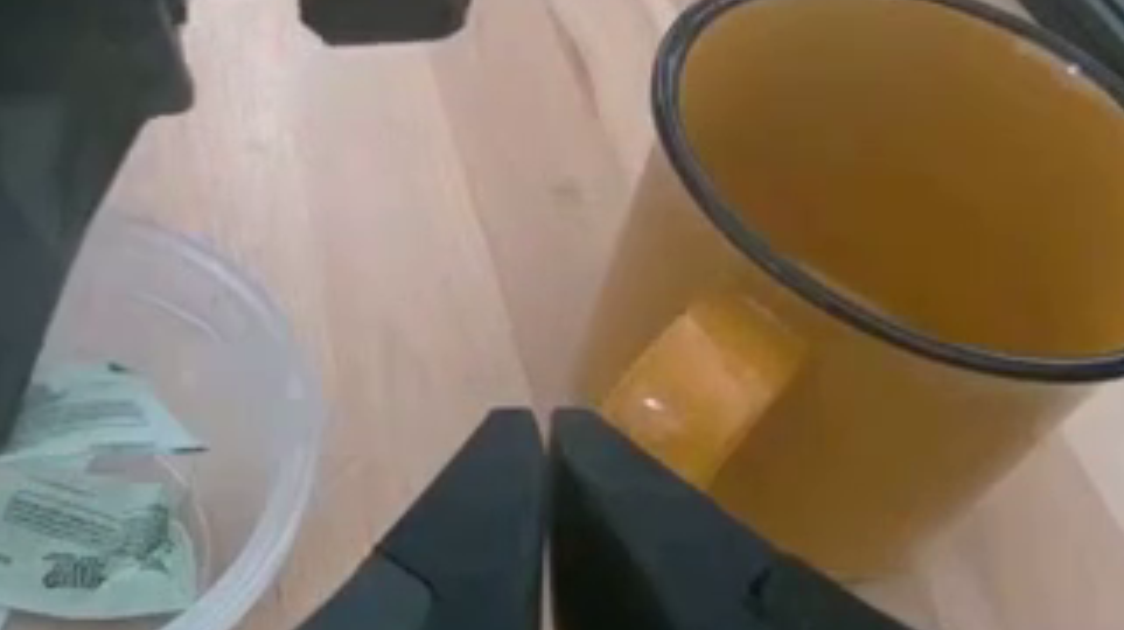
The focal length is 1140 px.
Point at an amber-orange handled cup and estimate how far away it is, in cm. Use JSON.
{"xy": [919, 250], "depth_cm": 28.2}
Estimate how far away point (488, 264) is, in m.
0.31
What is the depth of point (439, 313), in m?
0.30
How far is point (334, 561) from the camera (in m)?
0.25
